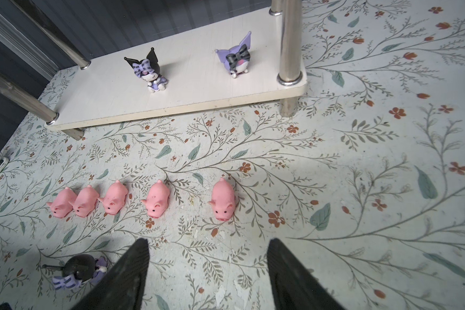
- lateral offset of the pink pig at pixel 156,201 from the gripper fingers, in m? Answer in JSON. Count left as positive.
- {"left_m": 0.072}
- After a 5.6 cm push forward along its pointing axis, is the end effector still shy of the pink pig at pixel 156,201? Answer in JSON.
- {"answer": true}
